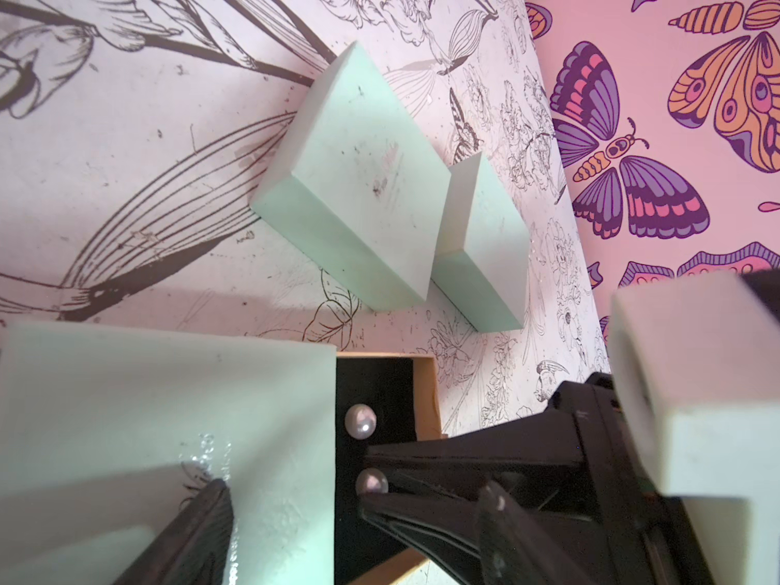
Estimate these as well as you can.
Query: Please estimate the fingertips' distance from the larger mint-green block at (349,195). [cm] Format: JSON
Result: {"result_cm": 11.0}
